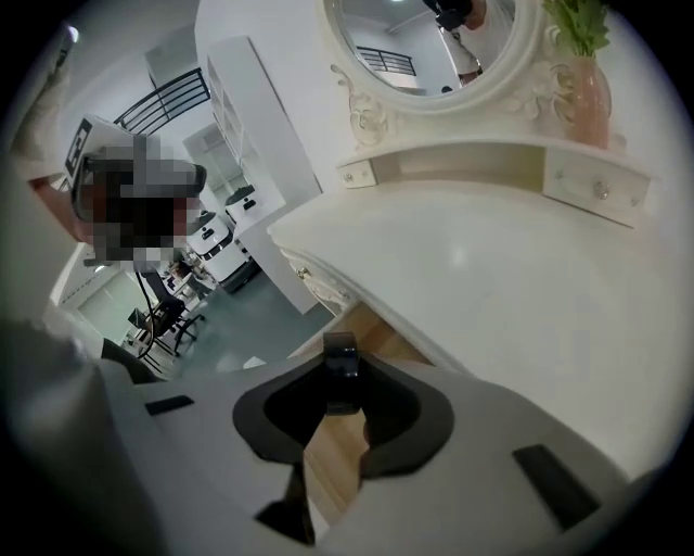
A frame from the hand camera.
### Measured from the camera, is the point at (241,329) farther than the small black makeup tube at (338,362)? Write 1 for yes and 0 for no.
1

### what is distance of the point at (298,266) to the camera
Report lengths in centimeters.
43 cm.

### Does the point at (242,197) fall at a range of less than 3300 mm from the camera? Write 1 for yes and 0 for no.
1

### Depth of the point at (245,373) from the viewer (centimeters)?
7 cm.

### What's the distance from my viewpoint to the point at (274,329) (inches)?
53 in.

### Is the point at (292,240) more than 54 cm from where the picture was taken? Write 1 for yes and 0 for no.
0

